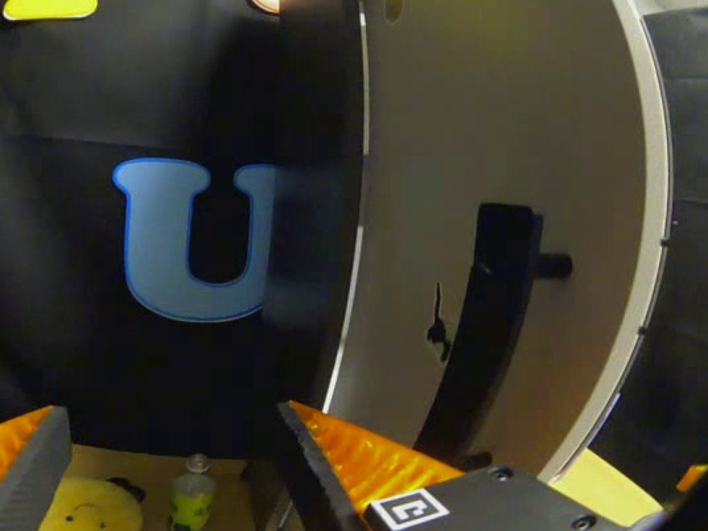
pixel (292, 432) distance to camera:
136 millimetres
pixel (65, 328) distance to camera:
562 millimetres
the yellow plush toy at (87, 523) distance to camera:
361 millimetres
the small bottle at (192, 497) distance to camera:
480 millimetres
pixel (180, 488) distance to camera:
480 millimetres
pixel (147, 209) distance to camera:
580 millimetres
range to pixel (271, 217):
654 millimetres
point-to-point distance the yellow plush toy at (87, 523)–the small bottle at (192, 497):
150 millimetres
